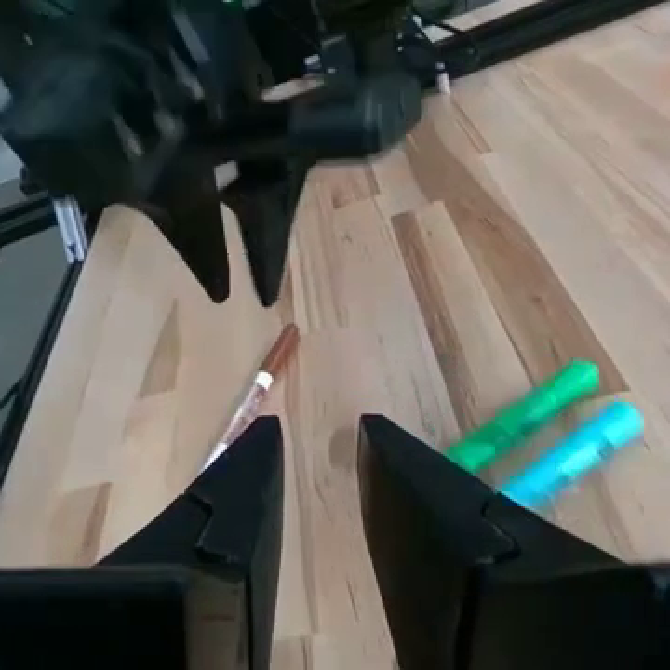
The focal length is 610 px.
Which way should a virtual pan shift the view, left or right, so that the green marker located at (523, 417) drifts toward the edge?
Options: right | left

left

Nudging the teal marker located at (615, 427) sideways with fingers on its left side in the camera's view: away from the gripper or toward the gripper?
Options: away from the gripper | toward the gripper

away from the gripper

From the camera's view, if a tape measure were pulled out from the gripper to reach the teal marker located at (615, 427), which way would it extend, left or right?
Options: left | right

right

